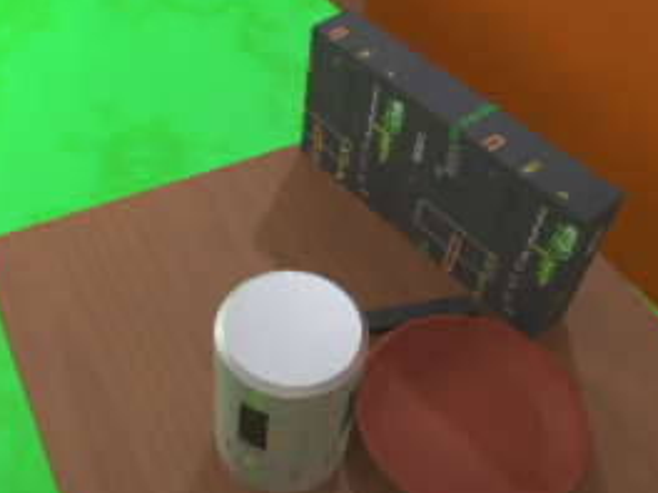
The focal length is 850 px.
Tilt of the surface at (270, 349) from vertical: 90 deg
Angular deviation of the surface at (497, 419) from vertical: 90 deg
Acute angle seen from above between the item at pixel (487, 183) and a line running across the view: 48 deg
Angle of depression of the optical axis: 49 deg
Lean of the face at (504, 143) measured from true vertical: 89 deg
